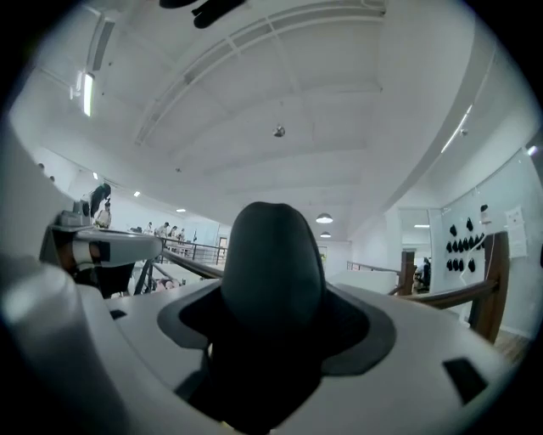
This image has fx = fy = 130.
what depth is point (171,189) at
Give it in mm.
Approx. 3933 mm
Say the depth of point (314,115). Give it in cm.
Approx. 207.7 cm
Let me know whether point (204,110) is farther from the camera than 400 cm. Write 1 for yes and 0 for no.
0
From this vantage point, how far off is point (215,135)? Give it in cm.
Approx. 278.3 cm
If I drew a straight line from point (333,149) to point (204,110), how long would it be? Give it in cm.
Approx. 318.0 cm
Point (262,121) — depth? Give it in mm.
Approx. 2354 mm
